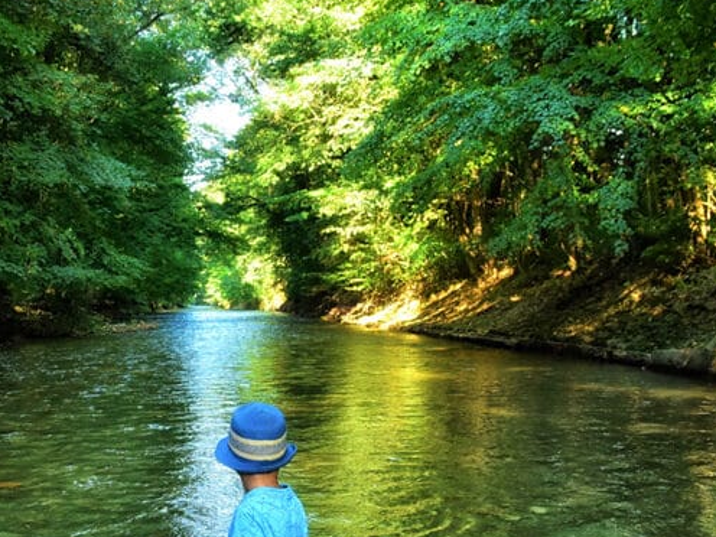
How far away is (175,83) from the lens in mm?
24924

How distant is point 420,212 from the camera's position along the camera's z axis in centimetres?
2195

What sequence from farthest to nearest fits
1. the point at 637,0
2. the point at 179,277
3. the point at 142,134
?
the point at 179,277 → the point at 142,134 → the point at 637,0

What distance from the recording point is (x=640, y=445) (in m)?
7.19

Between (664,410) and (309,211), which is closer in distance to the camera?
(664,410)

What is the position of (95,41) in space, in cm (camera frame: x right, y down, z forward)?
(-706, -611, 1996)

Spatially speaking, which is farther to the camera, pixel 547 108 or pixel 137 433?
pixel 547 108

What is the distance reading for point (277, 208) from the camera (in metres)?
35.8

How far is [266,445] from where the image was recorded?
2.50 m

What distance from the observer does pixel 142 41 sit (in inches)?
885

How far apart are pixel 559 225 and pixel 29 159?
12.1 m

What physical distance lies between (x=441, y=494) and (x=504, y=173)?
1686 cm

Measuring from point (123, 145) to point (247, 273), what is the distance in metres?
40.4

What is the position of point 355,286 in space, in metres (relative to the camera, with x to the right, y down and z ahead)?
(-0.21, 0.80, 32.66)

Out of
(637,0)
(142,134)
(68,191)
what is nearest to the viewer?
(637,0)

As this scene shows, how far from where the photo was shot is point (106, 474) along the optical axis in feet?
18.9

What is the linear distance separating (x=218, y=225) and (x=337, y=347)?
15.0 m

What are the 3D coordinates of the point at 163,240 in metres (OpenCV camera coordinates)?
(-6.98, -1.02, 26.52)

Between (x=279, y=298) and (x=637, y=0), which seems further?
(x=279, y=298)

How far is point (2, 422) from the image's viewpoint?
300 inches

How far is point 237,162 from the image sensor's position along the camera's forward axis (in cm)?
3507

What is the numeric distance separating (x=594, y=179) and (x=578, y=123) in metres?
2.34

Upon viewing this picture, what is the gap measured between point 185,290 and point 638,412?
41.3 m
